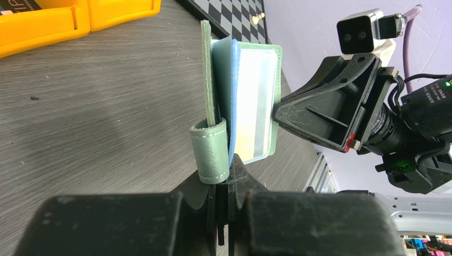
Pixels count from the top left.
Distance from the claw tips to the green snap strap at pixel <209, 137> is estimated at 6.5 cm.
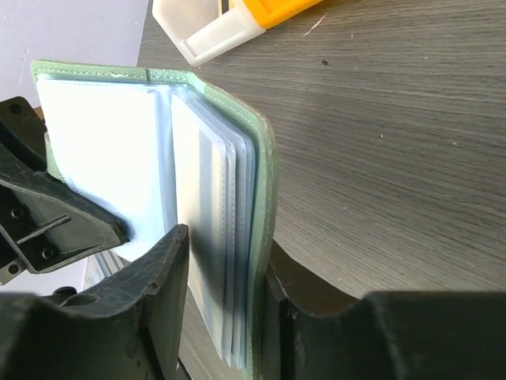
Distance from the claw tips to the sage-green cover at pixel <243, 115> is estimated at 6.0 cm.
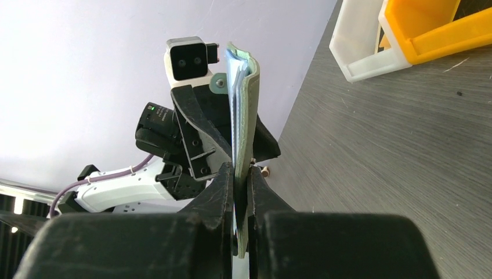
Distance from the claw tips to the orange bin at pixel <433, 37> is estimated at 24.3 cm.
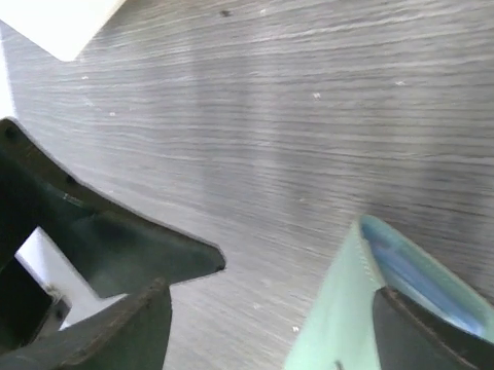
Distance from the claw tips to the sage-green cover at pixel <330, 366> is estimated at 5.8 cm.
